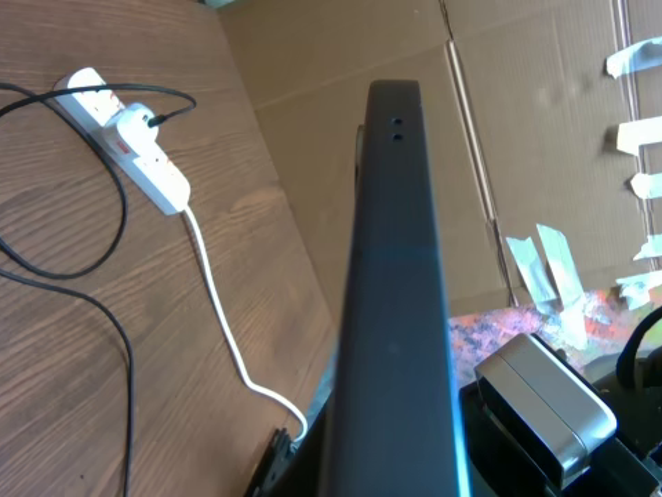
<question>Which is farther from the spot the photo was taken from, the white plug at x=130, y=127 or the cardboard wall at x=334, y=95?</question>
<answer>cardboard wall</answer>
